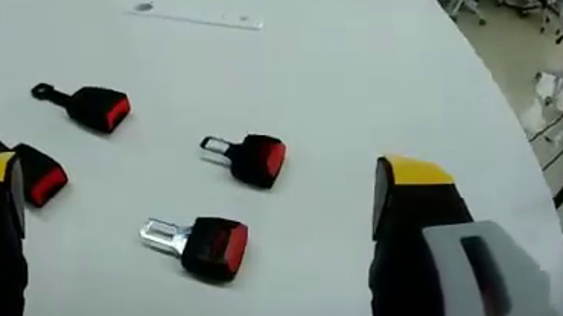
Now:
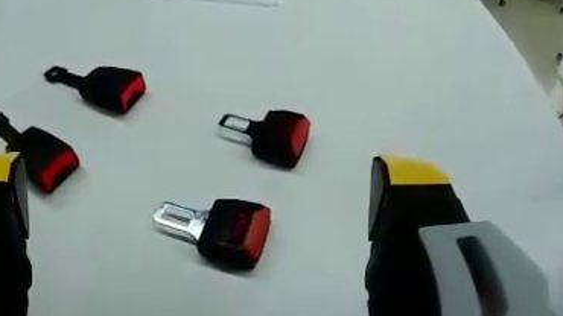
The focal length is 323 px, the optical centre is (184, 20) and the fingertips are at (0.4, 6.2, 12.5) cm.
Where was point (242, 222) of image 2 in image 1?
[222, 238]
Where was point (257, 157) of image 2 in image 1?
[236, 178]
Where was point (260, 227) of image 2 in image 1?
[239, 243]
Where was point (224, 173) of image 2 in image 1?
[204, 193]
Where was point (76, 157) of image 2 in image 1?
[65, 174]
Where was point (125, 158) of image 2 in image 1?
[112, 176]
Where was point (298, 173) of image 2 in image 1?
[275, 193]
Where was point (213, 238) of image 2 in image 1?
[195, 252]
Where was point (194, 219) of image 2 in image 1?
[177, 235]
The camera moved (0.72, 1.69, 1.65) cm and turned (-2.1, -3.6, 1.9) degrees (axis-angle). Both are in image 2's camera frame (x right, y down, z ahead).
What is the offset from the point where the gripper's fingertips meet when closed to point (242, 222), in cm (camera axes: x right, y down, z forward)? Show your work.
In image 1: (222, 238)
Lens distortion: too large to triangulate
Depth ≈ 20.2 cm
Right of the camera ≈ 4.3 cm
Down from the camera ≈ 15.0 cm
Offset = (right, down, depth) − fingertips = (4.3, 15.0, 20.2) − (0.4, 6.2, 12.5) = (3.9, 8.8, 7.7) cm
Is that point where the fingertips would close? no
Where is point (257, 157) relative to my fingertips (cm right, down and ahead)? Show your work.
In image 1: (236, 178)
Lens distortion: too large to triangulate
Depth ≈ 29.0 cm
Right of the camera ≈ 7.2 cm
Down from the camera ≈ 13.5 cm
Offset = (right, down, depth) − fingertips = (7.2, 13.5, 29.0) − (0.4, 6.2, 12.5) = (6.8, 7.3, 16.5) cm
Is that point where the fingertips would close? no
